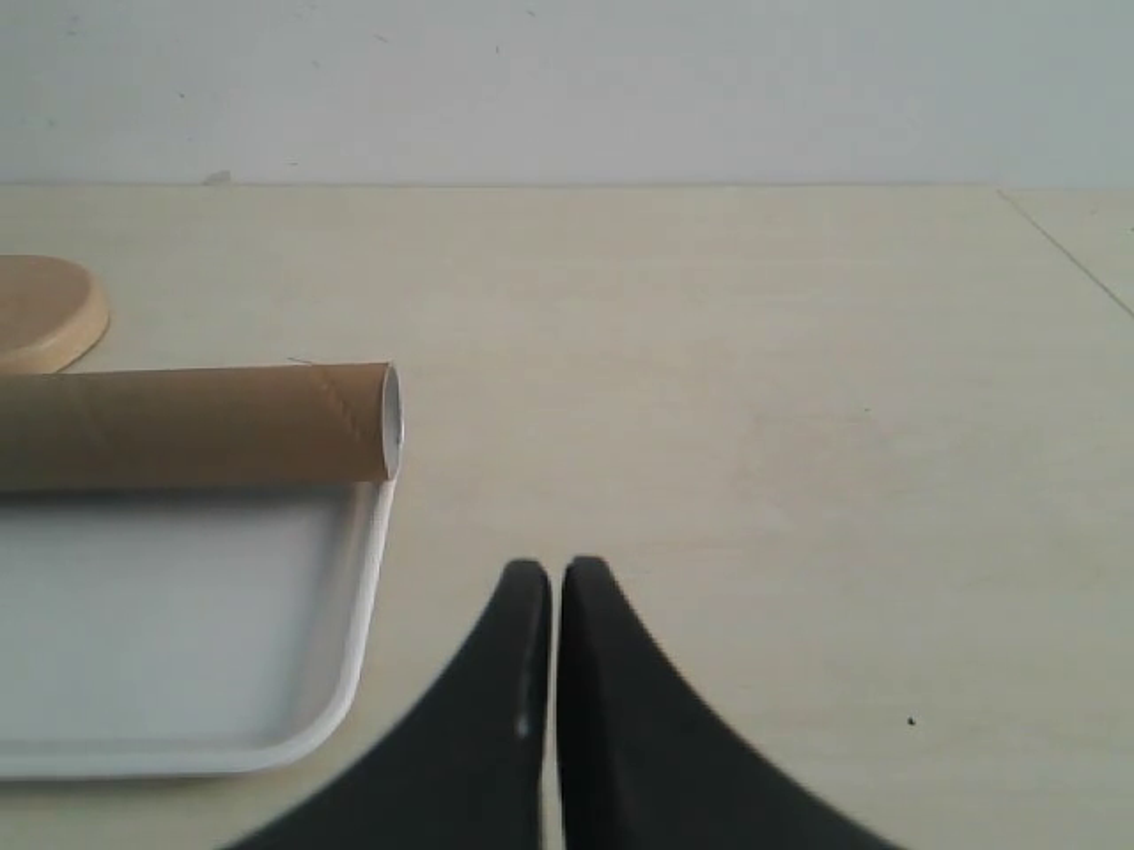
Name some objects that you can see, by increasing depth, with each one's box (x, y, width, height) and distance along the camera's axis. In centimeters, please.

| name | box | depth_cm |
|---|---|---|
| white tray | [0, 483, 393, 296] | 32.7 |
| brown cardboard tube | [0, 363, 402, 129] | 34.5 |
| round wooden object | [0, 255, 108, 120] | 46.6 |

